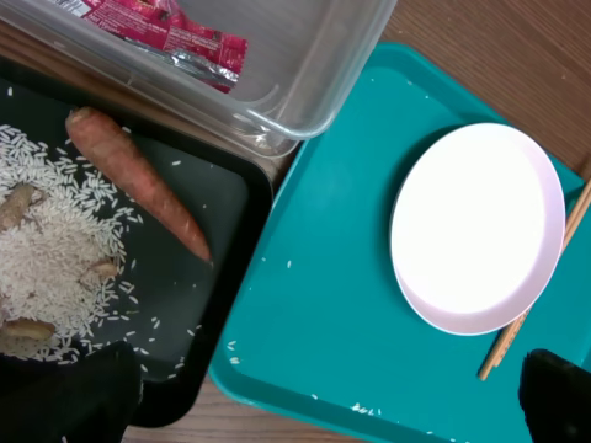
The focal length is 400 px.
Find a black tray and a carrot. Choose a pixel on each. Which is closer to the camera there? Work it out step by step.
Black tray: pixel (216, 180), depth: about 28.5 cm
Carrot: pixel (101, 140), depth: about 23.9 cm
Depths: 23.9 < 28.5
Closer to the camera: carrot
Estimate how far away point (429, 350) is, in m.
0.370
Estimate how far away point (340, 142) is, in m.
0.314
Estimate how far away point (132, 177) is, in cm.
24.9
